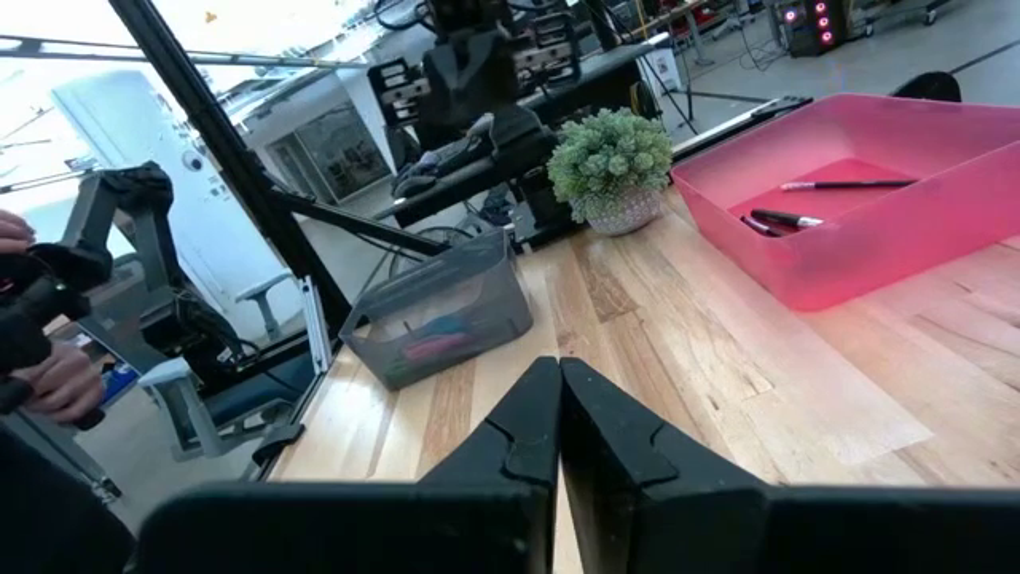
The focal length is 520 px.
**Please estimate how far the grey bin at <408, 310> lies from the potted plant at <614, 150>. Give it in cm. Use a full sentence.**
The actual distance between the grey bin at <408, 310> and the potted plant at <614, 150> is close to 31.7 centimetres.

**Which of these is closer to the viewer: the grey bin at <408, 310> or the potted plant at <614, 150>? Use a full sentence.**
Comparing the grey bin at <408, 310> with the potted plant at <614, 150>, the nearer to the camera is the potted plant.

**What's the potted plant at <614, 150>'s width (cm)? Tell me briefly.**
Edge to edge, the potted plant at <614, 150> spans 13.1 centimetres.

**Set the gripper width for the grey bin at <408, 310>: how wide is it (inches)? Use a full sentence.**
The breadth of the grey bin at <408, 310> is about 7.3 inches.

